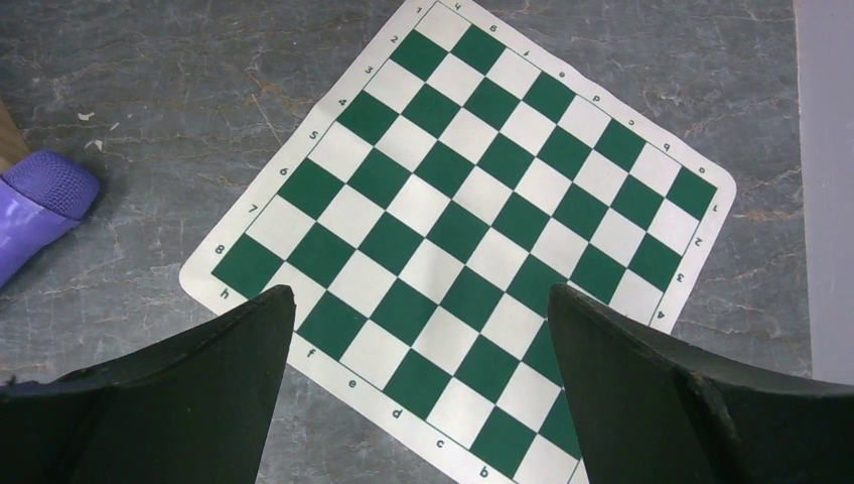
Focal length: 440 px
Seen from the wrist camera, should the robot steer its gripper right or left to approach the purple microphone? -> left
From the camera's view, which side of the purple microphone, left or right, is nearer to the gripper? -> right
